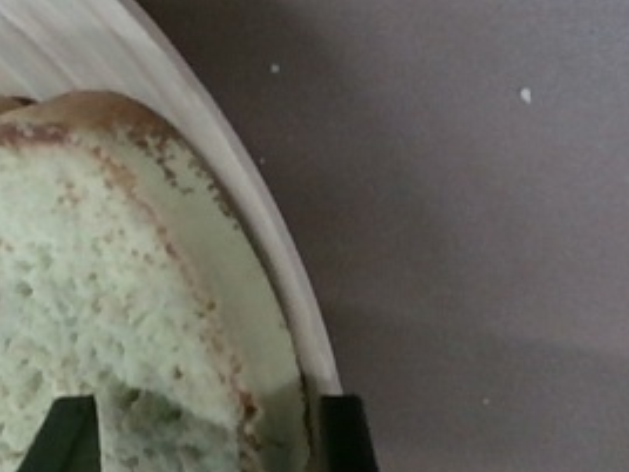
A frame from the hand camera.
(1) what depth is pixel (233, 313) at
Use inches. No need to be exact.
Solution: 6
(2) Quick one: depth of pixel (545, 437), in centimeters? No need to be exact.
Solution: 21
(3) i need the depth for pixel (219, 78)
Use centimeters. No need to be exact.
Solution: 20
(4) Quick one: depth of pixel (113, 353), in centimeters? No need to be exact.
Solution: 16
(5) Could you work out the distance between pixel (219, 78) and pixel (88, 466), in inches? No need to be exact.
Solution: 3
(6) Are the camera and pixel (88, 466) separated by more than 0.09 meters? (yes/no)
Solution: Yes
